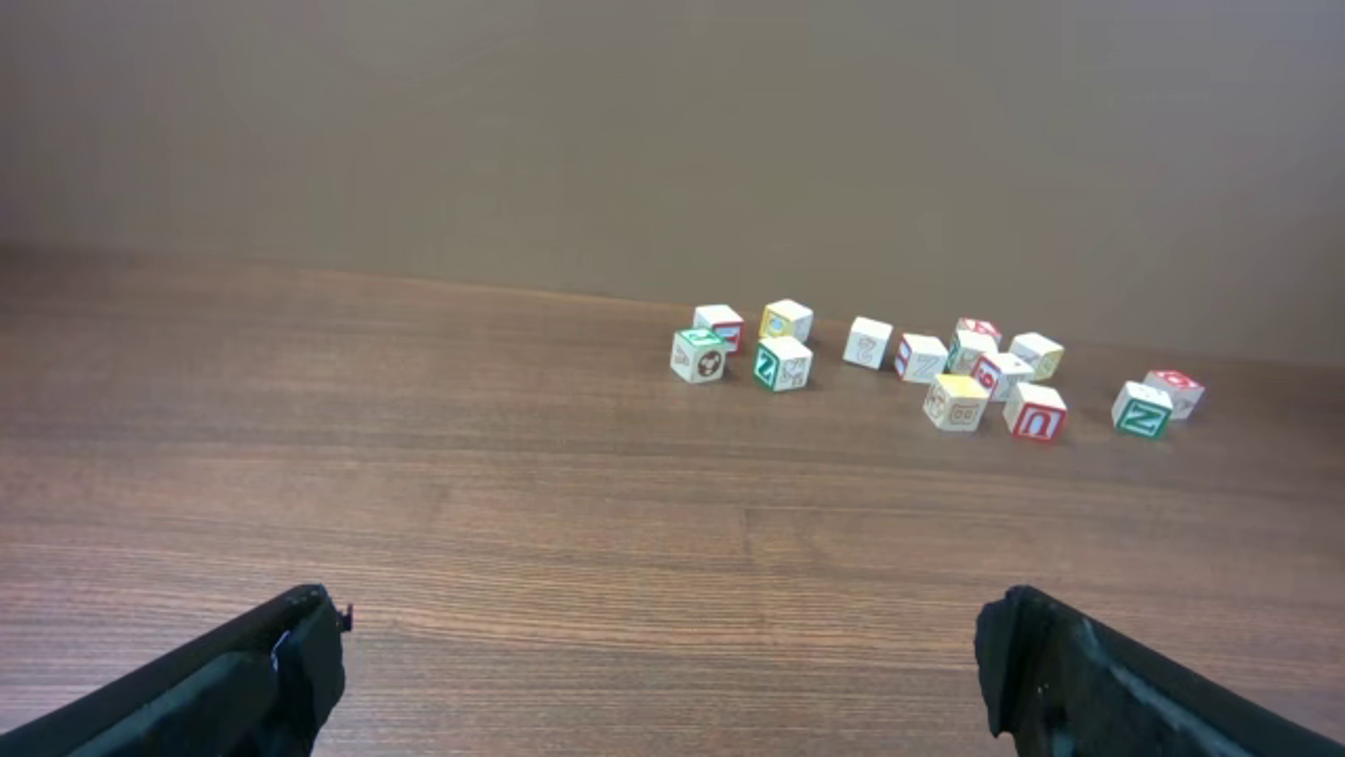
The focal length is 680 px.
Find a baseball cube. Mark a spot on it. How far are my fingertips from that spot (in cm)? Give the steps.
Where the fingertips would meet: pixel (666, 621), depth ≈ 9.5 cm
Baseball cube: pixel (698, 345), depth ≈ 49.2 cm
Ahead = object depth - fingertip depth = 49.2 - 9.5 = 39.7 cm
Right of the fingertips ≈ 1.9 cm
Down from the fingertips ≈ -5.8 cm
Straight-line distance = √(ahead² + right² + down²) = √(39.7² + 1.9² + (-5.8)²) = 40.2 cm
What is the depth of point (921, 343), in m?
0.539
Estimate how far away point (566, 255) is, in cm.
60.0
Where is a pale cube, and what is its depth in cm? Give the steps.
Location: (955, 400)
Edge pixels: (927, 393), (981, 411)
Span in pixels = √((981 - 927)² + (411 - 393)²) = 57 px
Actual span ≈ 3.8 cm
Depth = focal length × actual span / span in pixels = 680 × 3.8 / 57 = 45.3 cm
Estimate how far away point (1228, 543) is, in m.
0.416
